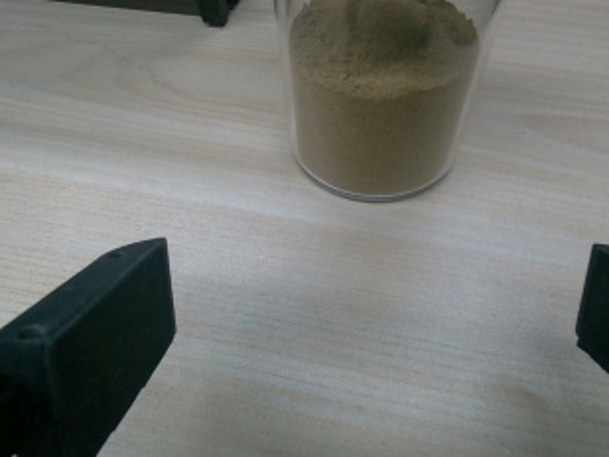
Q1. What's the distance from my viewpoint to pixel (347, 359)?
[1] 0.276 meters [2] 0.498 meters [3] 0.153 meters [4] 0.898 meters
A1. 3

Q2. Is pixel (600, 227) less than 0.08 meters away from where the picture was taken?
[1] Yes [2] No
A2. 2

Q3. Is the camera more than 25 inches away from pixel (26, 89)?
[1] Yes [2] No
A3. 2

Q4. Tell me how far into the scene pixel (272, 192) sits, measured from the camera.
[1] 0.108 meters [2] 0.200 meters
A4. 2

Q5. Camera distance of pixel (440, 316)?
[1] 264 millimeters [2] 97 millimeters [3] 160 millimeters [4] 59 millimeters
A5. 3

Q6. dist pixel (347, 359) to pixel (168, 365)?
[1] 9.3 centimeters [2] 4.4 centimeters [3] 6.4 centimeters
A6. 3

